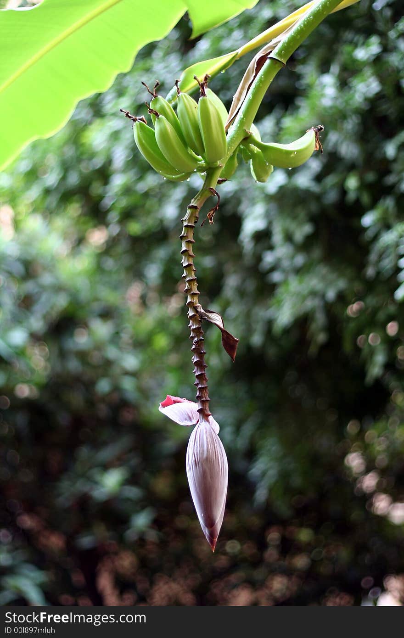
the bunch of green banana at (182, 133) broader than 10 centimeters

yes

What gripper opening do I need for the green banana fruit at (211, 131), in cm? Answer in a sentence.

I'd estimate 3.2 centimeters.

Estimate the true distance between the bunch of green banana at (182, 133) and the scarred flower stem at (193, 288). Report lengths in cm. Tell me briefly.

Estimated: 28.9 centimeters.

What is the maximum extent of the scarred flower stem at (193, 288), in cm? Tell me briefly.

31.3 centimeters or so.

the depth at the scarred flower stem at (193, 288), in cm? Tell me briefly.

Estimated at 110.1 centimeters.

